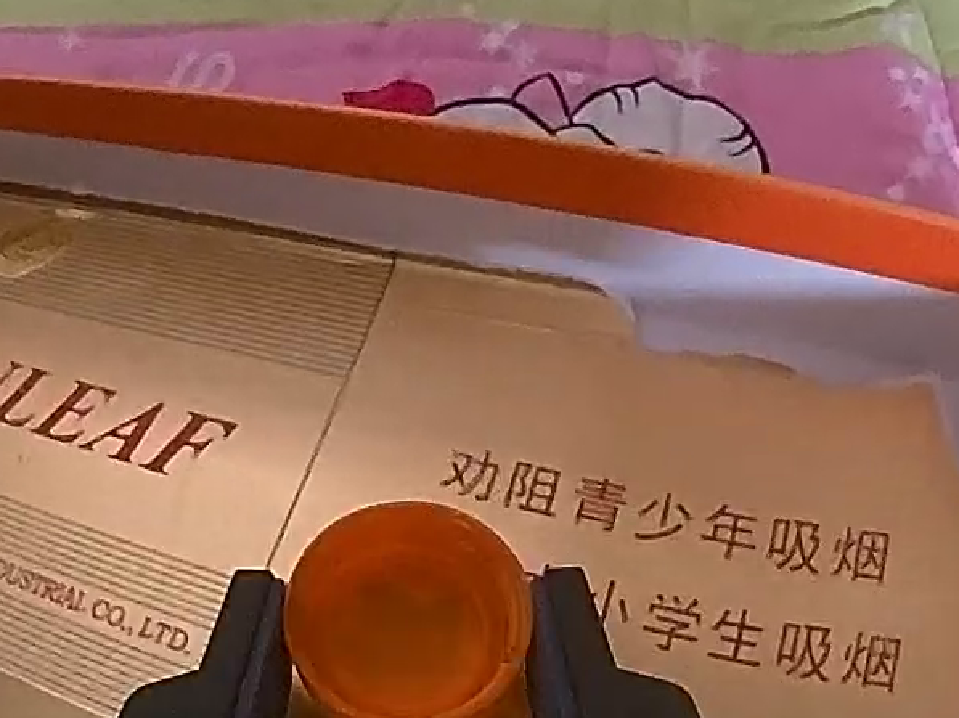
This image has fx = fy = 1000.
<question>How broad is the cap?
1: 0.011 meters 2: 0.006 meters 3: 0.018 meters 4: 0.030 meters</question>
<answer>4</answer>
